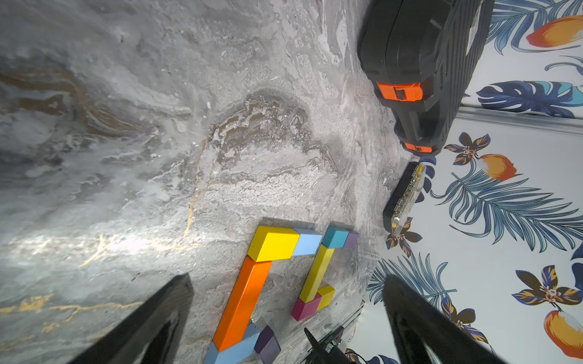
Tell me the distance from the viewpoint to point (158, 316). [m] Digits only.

0.073

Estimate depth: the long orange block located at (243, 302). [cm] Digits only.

20.5

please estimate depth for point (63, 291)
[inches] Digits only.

4.3

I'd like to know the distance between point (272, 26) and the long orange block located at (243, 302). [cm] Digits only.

23.3

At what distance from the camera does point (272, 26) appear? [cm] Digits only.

15.1

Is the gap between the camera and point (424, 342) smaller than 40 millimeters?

No

